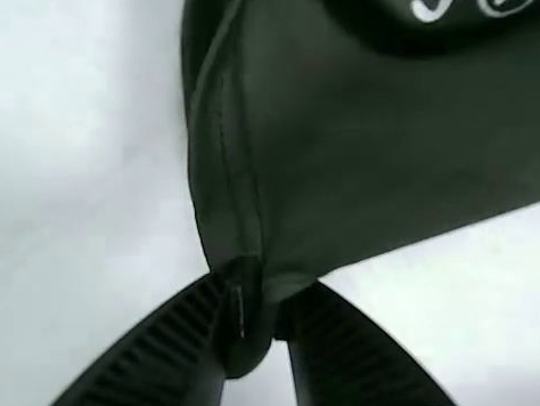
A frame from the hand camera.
Q1. Pick the farther one: the spot at (x=436, y=366) or the spot at (x=286, y=80).
A1. The spot at (x=436, y=366).

Q2. Does the gap between the lens and the spot at (x=169, y=51) exceed 7.7 centimetres?
A2. Yes.

Q3. Does the spot at (x=213, y=314) or the spot at (x=509, y=330) sit farther from the camera?
A3. The spot at (x=509, y=330).

Q4. Need depth of the spot at (x=46, y=162) from the camera. Round it.
A4. 18 centimetres.

Q5. Tell me if the spot at (x=15, y=285) is beyond 27 centimetres from the camera.
A5. No.

